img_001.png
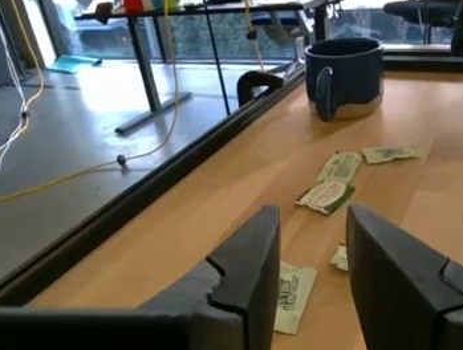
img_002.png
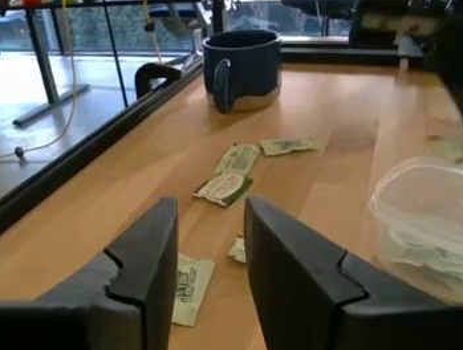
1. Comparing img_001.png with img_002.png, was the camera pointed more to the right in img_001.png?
no
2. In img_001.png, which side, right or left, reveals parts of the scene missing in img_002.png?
left
